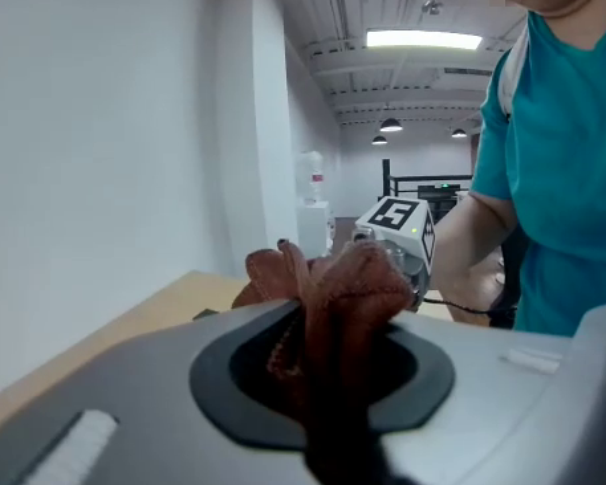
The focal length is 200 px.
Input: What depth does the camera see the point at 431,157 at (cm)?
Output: Roughly 425.2 cm
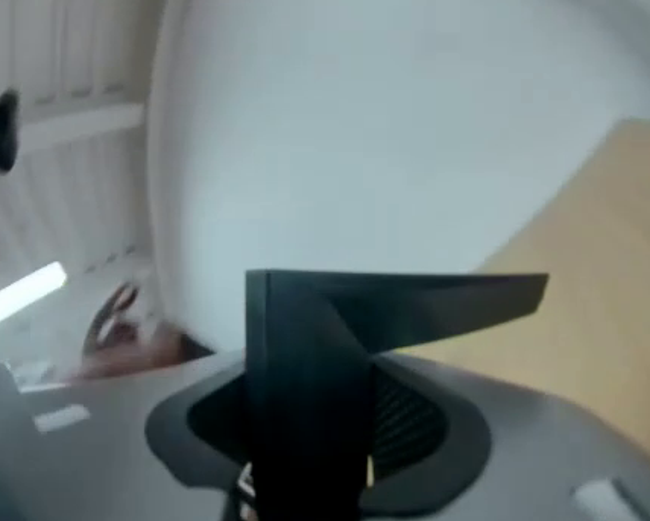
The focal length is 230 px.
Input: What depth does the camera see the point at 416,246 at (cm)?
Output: Roughly 72.0 cm
